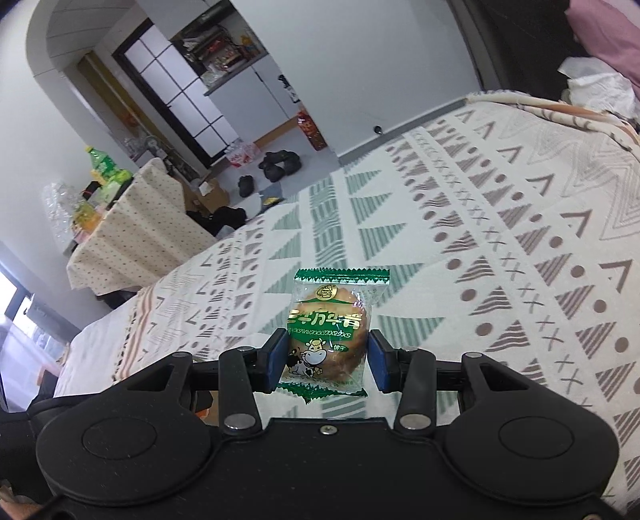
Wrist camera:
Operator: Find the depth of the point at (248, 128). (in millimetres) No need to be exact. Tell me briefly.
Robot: That's 2511 mm.
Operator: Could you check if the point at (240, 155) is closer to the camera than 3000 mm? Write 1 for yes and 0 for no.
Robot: 1
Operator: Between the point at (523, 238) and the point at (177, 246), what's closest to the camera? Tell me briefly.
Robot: The point at (523, 238) is closest.
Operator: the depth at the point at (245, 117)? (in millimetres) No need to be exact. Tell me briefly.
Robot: About 2433 mm.
